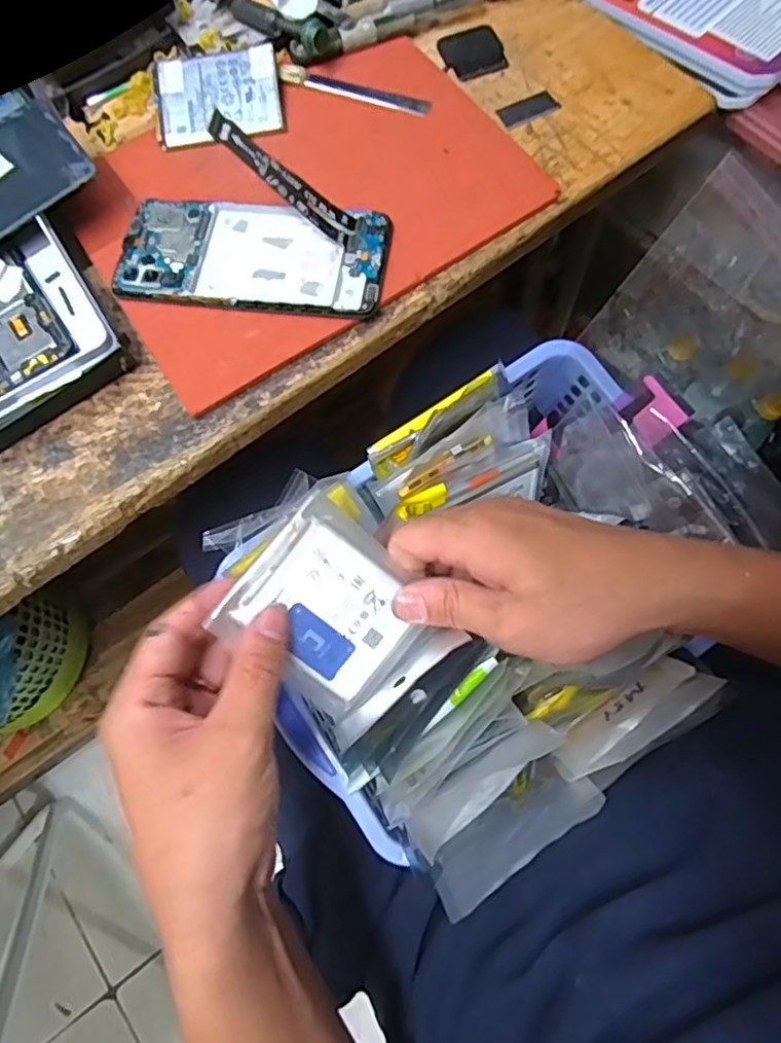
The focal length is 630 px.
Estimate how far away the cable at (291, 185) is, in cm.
33.4
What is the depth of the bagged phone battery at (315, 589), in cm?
31.3
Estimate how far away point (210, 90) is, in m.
0.397
